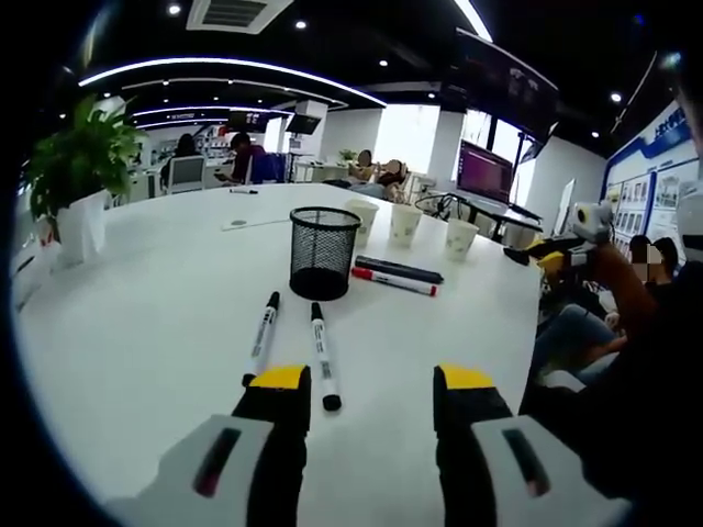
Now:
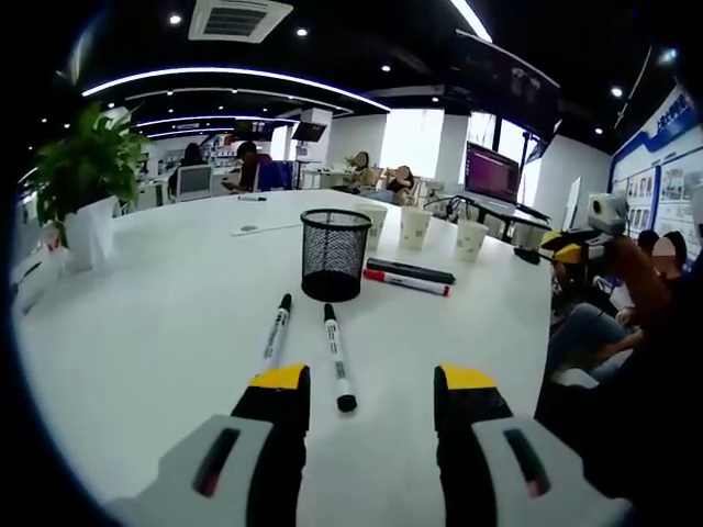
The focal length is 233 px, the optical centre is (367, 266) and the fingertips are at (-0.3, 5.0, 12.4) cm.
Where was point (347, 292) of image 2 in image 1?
[335, 290]
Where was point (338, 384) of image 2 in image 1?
[324, 384]
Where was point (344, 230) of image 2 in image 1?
[333, 229]
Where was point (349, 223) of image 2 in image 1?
[338, 222]
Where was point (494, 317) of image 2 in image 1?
[482, 317]
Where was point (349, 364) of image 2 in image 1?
[335, 363]
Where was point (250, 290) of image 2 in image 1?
[239, 286]
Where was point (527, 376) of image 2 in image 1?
[512, 377]
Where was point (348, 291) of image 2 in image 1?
[336, 289]
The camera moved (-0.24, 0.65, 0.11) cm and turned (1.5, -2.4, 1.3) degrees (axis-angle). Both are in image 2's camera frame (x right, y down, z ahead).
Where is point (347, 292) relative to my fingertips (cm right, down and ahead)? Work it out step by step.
Same point in image 1: (335, 290)
Lens distortion: small
Without the rotation = (335, 290) rotated by (-1.5, 2.4, -1.3) degrees = (345, 297)
Parallax in y = 297 - 292 = 5 px, too small to triangulate
Depth by eye: about 28.7 cm
Right of the camera = (x - centre x) * depth / focal length = (347 - 367) * 28.7 / 233 = -2.5 cm
Down from the camera = (y - centre y) * depth / focal length = (292 - 266) * 28.7 / 233 = 3.2 cm
Offset = (right, down, depth) - fingertips = (-2.5, 3.2, 28.7) - (-0.3, 5.0, 12.4) = (-2.2, -1.8, 16.3) cm
If I closed now, would that point be between the fingertips? no
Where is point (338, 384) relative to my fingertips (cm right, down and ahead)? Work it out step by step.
Same point in image 1: (324, 384)
Lens distortion: small
Without the rotation = (324, 384) rotated by (-1.5, 2.4, -1.3) degrees = (336, 392)
Parallax in y = 392 - 384 = 8 px, too small to triangulate
Depth by eye: about 16.3 cm
Right of the camera: about -2.2 cm
Down from the camera: about 9.2 cm
Offset = (right, down, depth) - fingertips = (-2.2, 9.2, 16.3) - (-0.3, 5.0, 12.4) = (-1.9, 4.2, 3.9) cm
If I closed now, would that point be between the fingertips? no
